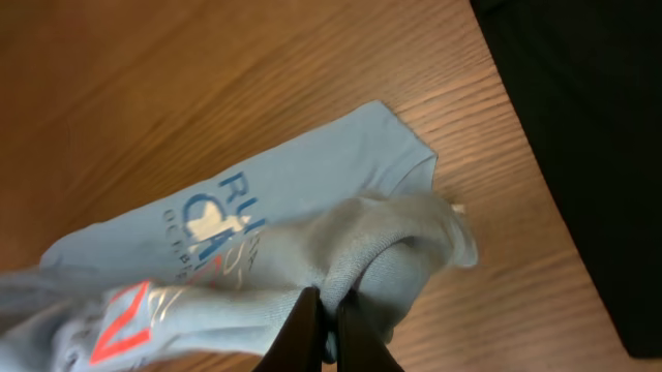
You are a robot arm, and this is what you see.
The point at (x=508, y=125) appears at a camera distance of 28.3 cm.
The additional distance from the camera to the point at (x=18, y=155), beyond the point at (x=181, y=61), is 11.5 cm.
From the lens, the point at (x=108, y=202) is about 45.2 cm away.
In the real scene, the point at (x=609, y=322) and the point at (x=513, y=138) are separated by 16.2 cm, point to point.
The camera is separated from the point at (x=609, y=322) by 26.0 cm.
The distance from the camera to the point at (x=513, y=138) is 28.2 cm.
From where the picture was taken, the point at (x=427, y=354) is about 30.8 cm away.
